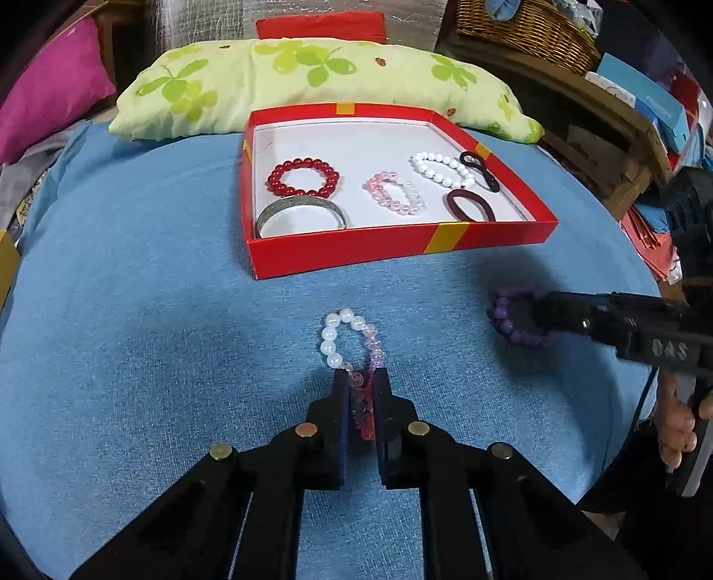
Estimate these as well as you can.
Report the depth value at the green-patterned pillow at (311, 80).
A) 28 centimetres
B) 7 centimetres
C) 14 centimetres
Answer: A) 28 centimetres
how far away is the point at (267, 336) from the camera in this shot
A) 14 centimetres
B) 30 centimetres
Answer: A) 14 centimetres
Does the camera see the point at (303, 153) from a shorter distance than the red box at (401, 243)?
A) No
B) Yes
Answer: A) No
What's the camera's distance to the point at (199, 256)?
A) 30 centimetres
B) 16 centimetres
Answer: B) 16 centimetres
depth from camera for the point at (134, 202)
A) 68 centimetres
B) 126 centimetres
C) 20 centimetres
D) 36 centimetres
Answer: C) 20 centimetres
Looking at this photo, what's the depth of the point at (365, 442)?
A) 46 centimetres
B) 6 centimetres
C) 23 centimetres
D) 12 centimetres
Answer: D) 12 centimetres
